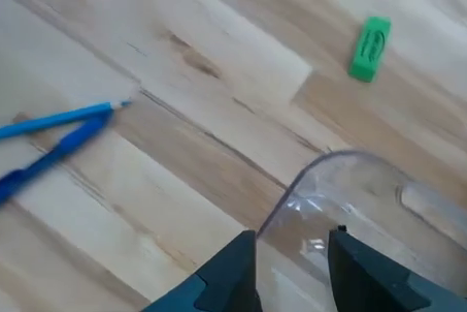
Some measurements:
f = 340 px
**If this photo were flipped top to bottom, would the blue pen at pixel 5,187 appear to the right or left of the green eraser at pixel 365,63?**
Left.

**To tap the green eraser at pixel 365,63 on the edge nearest to the gripper, which edge should the gripper aim for, right or left as seen by the camera?**
Left.

